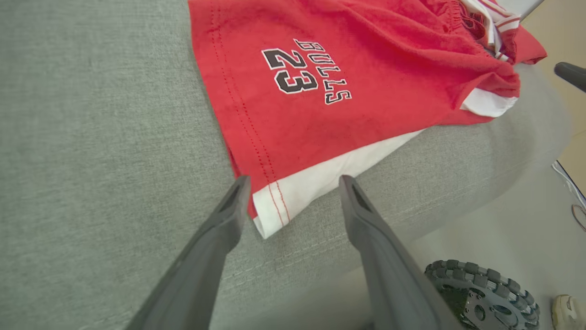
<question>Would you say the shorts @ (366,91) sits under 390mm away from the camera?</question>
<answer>Yep</answer>
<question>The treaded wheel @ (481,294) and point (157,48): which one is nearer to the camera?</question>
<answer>Point (157,48)</answer>
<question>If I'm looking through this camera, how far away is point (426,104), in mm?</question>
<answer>194mm</answer>
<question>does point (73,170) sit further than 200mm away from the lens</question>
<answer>Nope</answer>
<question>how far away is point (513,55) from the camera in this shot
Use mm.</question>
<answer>288mm</answer>
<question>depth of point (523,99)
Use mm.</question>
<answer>299mm</answer>
